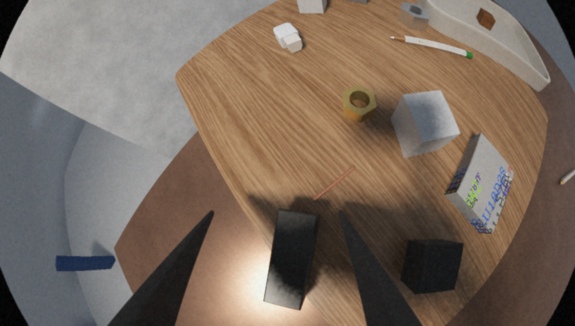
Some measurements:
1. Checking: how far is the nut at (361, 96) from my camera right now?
0.145 m
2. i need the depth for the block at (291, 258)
0.107 m
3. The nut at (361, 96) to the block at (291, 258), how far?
0.134 m
